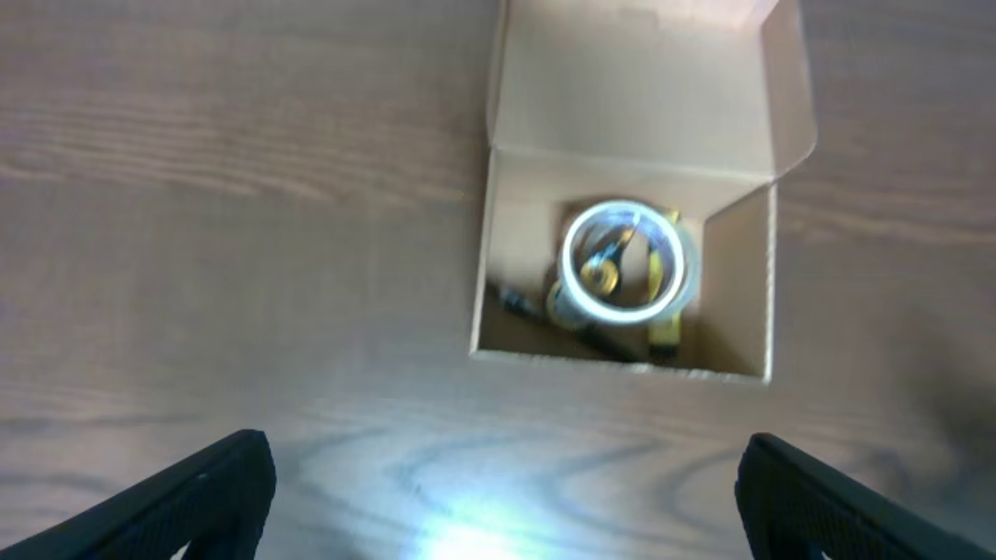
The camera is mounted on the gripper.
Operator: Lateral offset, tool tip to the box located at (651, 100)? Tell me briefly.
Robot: Roughly 4.0 inches right.
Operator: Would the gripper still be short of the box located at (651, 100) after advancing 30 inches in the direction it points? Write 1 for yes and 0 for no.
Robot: 0
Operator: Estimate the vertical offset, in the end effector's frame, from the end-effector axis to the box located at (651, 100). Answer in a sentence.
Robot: The box located at (651, 100) is 1.2 inches up.
